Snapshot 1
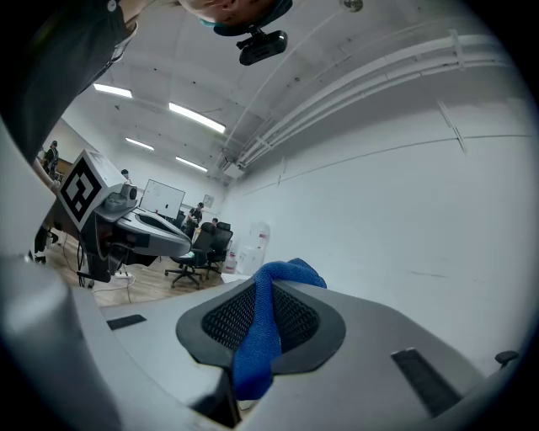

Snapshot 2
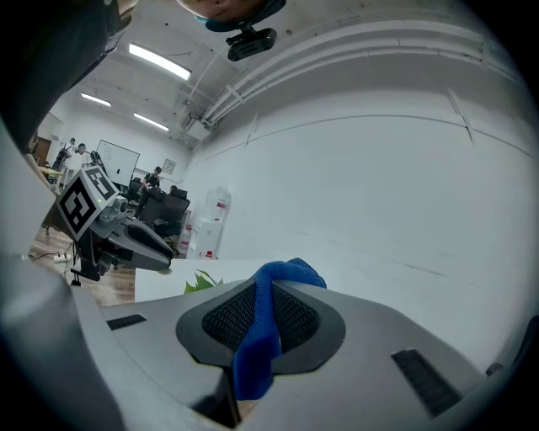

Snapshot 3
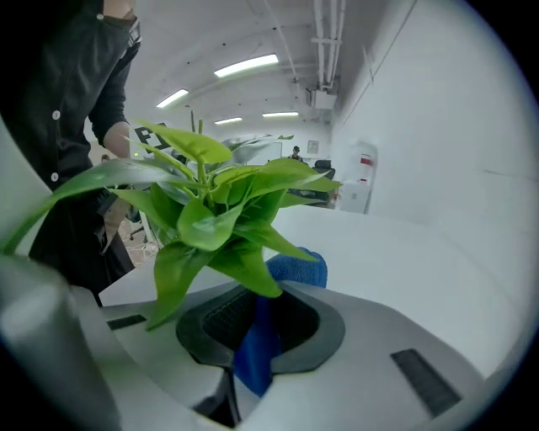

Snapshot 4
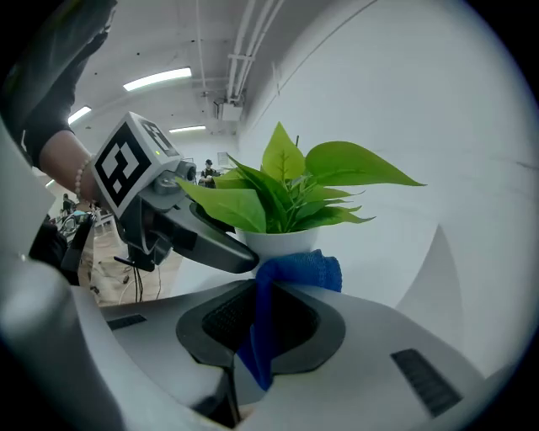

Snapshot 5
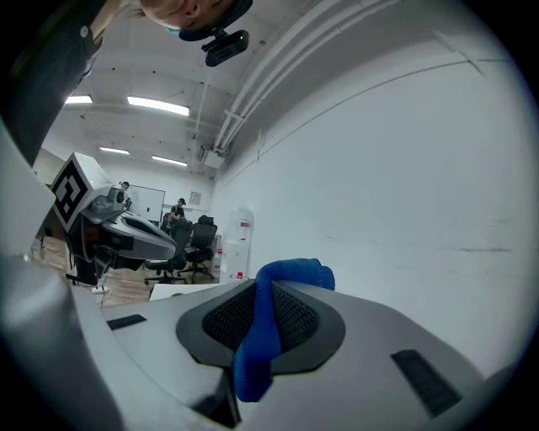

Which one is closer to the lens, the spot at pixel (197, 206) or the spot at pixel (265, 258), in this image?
The spot at pixel (265, 258)
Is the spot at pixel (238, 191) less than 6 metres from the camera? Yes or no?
Yes
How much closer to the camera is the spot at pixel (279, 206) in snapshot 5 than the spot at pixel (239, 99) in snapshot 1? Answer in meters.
0.81 metres
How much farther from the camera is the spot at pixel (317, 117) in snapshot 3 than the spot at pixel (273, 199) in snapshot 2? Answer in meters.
3.22 metres
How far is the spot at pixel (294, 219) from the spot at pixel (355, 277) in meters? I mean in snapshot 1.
About 1.10 metres
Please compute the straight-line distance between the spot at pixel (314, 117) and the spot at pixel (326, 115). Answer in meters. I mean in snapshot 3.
About 0.61 metres
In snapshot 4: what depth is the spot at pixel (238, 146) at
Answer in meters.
About 5.60 metres
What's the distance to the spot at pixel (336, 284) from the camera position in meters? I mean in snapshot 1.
About 1.06 metres
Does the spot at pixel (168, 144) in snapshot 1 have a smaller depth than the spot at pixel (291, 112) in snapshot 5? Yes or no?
No
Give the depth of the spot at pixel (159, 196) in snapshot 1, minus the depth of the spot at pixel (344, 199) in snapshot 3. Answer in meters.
1.99 metres
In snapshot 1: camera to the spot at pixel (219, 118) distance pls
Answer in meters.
About 2.84 metres
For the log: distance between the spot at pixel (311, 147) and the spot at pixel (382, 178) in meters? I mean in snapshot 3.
About 5.24 metres
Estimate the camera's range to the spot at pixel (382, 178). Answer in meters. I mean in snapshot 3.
About 0.97 metres
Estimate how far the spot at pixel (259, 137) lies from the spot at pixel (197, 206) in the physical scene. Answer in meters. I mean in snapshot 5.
About 4.89 metres
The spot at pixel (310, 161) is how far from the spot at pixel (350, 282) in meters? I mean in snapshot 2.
About 1.02 metres
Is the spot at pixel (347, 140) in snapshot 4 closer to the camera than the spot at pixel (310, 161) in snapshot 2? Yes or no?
Yes
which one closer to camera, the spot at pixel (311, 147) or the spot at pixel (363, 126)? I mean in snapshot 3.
The spot at pixel (363, 126)
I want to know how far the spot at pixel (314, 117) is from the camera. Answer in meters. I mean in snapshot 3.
About 4.65 metres
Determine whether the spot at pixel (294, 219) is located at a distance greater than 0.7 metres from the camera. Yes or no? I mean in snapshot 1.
Yes
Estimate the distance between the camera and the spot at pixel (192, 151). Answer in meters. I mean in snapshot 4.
About 4.90 metres
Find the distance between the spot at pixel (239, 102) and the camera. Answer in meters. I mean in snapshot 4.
About 2.80 metres
